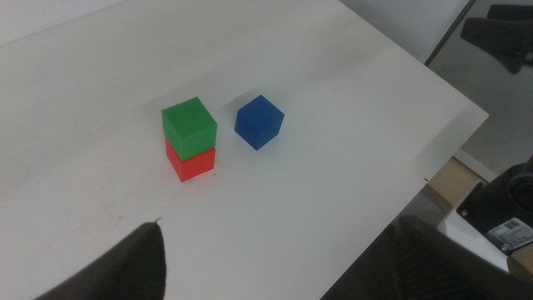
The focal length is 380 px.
Give your best guess for how wide the blue cube at (260, 117) is. I need it in centimetres. Leave out the unit.
Answer: 6.6
Tell me how far into the scene the blue cube at (260, 117) sits, measured from the camera. I need it in centimetres. Leave out the unit.
Answer: 53.7
If I'm looking through this camera, how far away is the red cube at (189, 167), in centimetres? Leave out the unit.
Answer: 49.7
